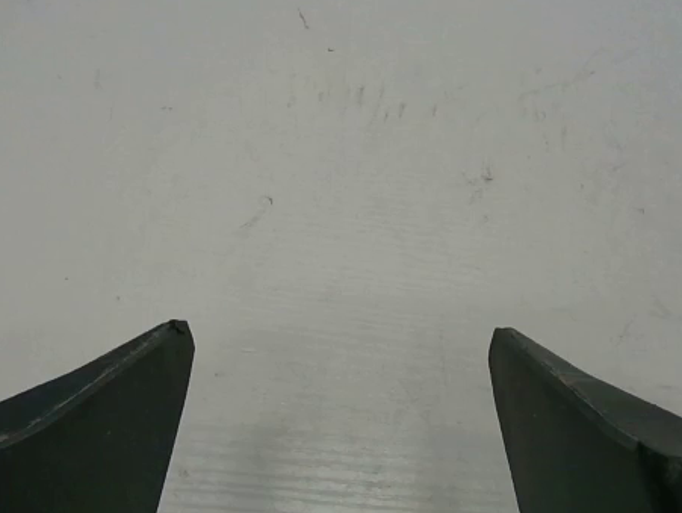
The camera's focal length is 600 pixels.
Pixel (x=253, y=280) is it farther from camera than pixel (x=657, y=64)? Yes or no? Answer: no
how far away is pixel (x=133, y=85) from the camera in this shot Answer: 29 cm
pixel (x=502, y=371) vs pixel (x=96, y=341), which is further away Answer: pixel (x=96, y=341)
